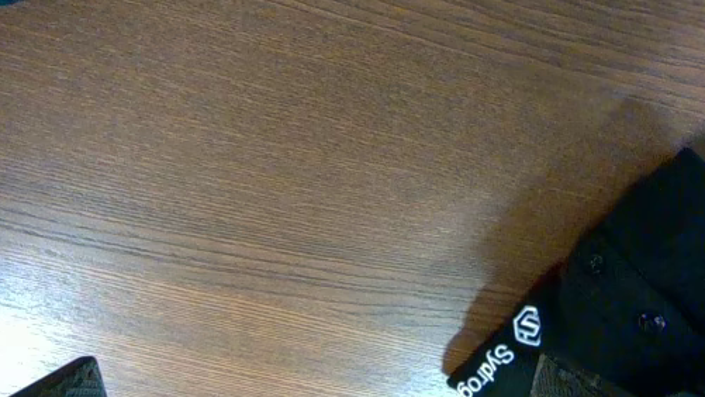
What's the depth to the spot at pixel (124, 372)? ~296 mm
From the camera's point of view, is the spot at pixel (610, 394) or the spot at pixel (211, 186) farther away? the spot at pixel (211, 186)
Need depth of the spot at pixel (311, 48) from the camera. ~259 mm
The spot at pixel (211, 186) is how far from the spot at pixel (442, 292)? ~161 mm
